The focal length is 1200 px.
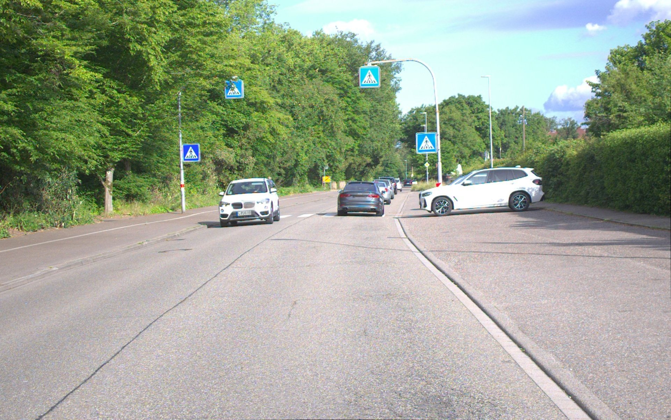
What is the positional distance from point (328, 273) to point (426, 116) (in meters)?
29.9

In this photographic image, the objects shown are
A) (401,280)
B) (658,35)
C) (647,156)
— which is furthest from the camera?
(658,35)

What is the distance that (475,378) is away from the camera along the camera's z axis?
8.67 m

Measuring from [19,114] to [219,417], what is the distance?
2561 centimetres

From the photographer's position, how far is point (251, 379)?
8762mm

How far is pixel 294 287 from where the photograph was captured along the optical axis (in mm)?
15874

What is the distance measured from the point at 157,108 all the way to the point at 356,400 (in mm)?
43887

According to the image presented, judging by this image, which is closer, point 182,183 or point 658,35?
point 182,183

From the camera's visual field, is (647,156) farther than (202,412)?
Yes

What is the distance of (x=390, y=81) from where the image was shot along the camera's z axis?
155ft

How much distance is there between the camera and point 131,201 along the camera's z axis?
171ft

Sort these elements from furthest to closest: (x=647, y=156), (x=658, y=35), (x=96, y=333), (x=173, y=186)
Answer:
1. (x=658, y=35)
2. (x=173, y=186)
3. (x=647, y=156)
4. (x=96, y=333)

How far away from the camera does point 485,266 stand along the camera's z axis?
18.5 meters

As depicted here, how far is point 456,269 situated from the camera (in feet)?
59.3

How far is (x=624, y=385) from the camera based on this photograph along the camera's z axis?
8.18m

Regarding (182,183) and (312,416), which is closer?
(312,416)

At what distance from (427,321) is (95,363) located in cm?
364

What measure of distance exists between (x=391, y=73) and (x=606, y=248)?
87.8ft

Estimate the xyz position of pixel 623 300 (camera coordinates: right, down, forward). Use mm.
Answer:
(3133, 1019, 12937)

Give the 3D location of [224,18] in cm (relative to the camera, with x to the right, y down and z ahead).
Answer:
(-453, -771, 4975)

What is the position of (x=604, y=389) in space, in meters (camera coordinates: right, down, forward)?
(1.82, 1.23, 8.06)

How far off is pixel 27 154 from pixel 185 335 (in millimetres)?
25219

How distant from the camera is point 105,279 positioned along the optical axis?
1845cm
